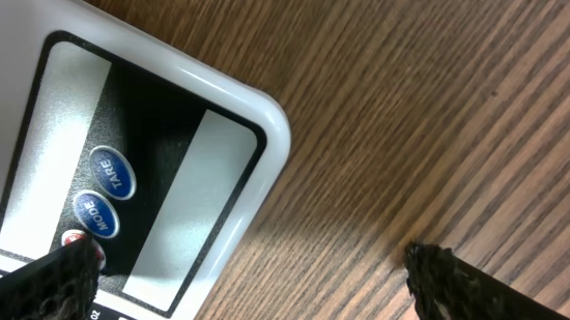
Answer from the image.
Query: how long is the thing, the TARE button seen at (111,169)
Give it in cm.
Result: 1.5 centimetres
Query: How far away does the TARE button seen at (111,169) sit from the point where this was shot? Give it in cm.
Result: 8.3 centimetres
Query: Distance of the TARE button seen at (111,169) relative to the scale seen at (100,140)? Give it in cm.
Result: 0.8 centimetres
